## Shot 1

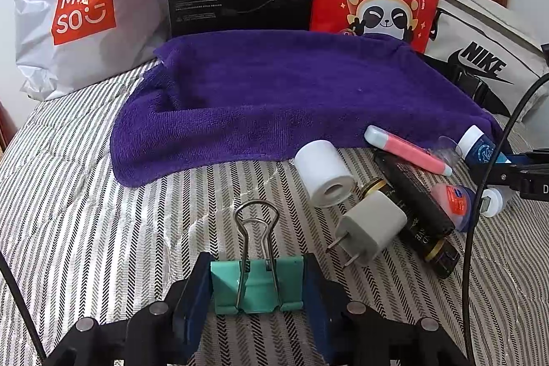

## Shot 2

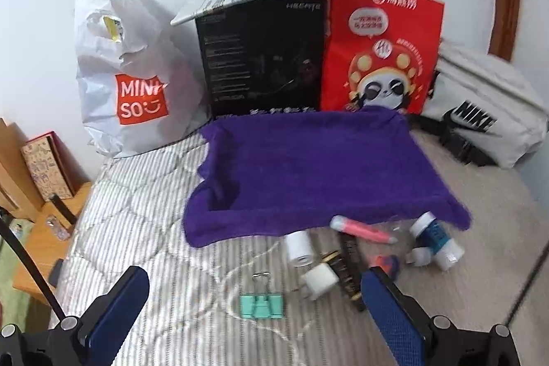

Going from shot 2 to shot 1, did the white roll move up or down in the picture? up
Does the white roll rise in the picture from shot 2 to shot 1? yes
